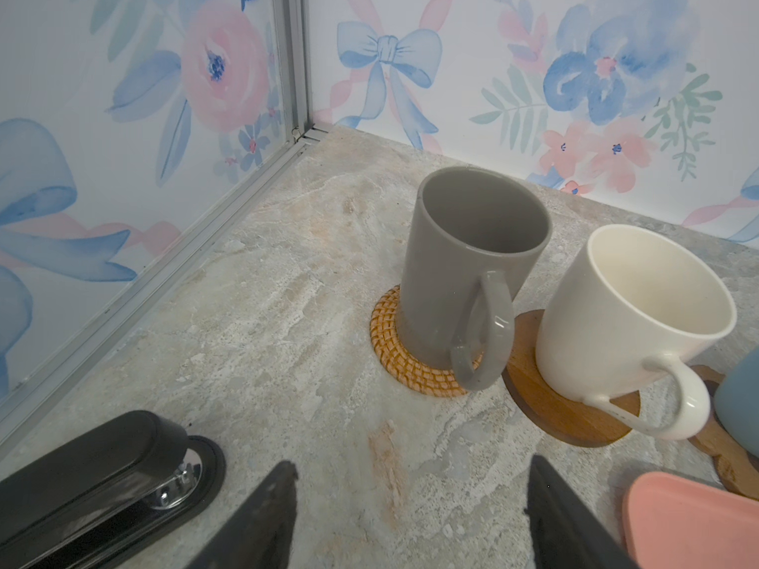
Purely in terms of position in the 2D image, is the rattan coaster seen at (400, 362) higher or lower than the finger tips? higher
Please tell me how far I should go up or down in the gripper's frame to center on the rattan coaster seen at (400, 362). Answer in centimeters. down: 7.3cm
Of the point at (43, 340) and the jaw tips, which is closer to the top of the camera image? the point at (43, 340)
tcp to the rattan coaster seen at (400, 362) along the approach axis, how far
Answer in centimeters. 13.4cm
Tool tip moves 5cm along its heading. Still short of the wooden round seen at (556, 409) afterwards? yes
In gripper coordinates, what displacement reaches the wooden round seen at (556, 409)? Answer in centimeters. right: 10.5cm, down: 9.4cm, forward: 11.1cm
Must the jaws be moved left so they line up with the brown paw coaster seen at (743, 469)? no
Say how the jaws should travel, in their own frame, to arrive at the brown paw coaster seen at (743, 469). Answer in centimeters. right: 23.6cm, down: 12.8cm, forward: 9.2cm
